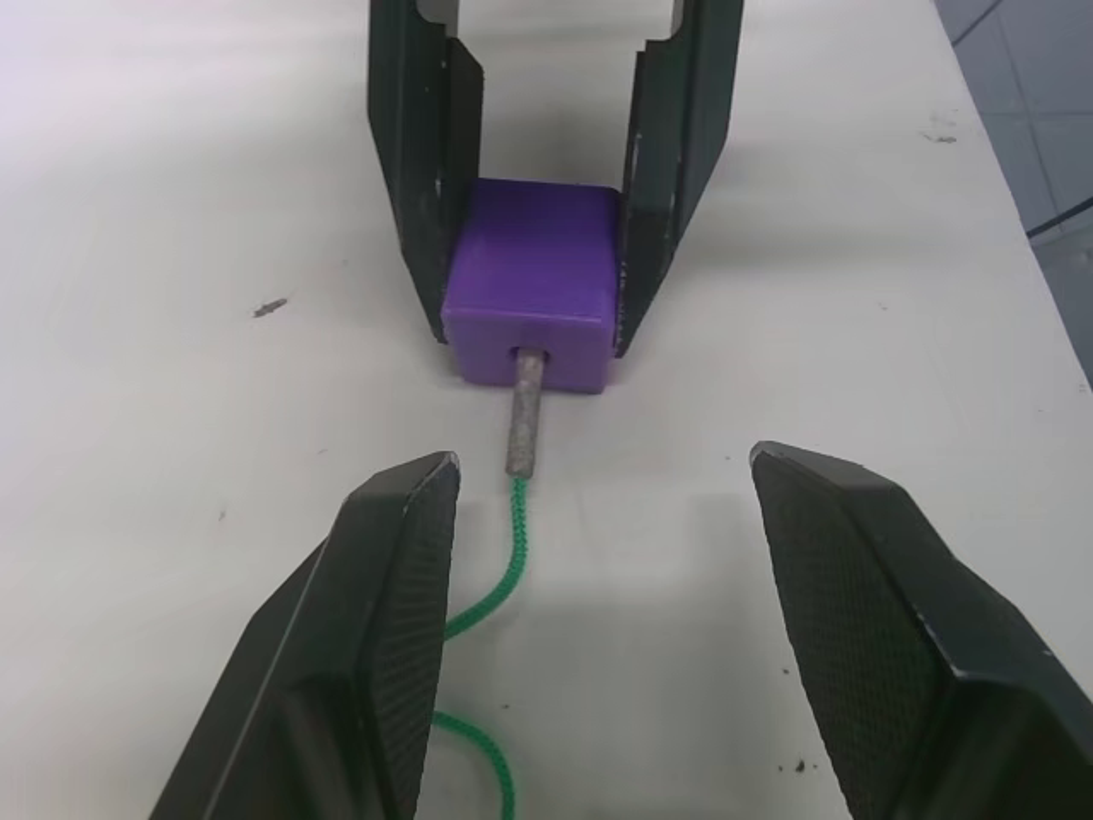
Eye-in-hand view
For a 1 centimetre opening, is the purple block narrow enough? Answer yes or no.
No
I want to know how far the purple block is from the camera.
11.3 centimetres
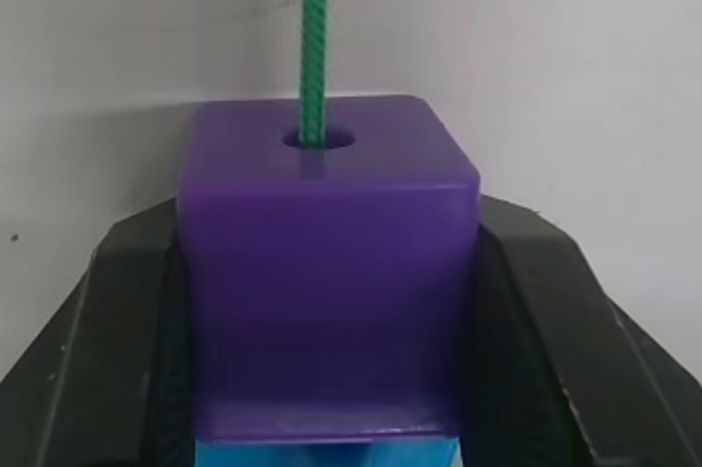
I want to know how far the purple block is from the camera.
7.5 centimetres
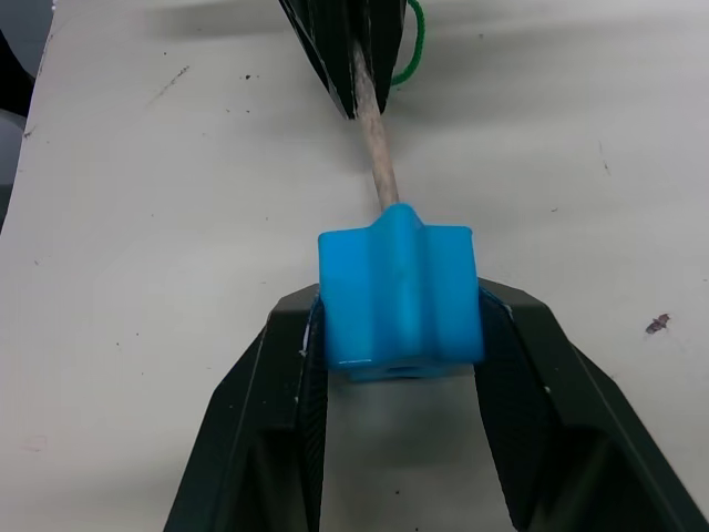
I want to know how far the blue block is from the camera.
7.7 centimetres
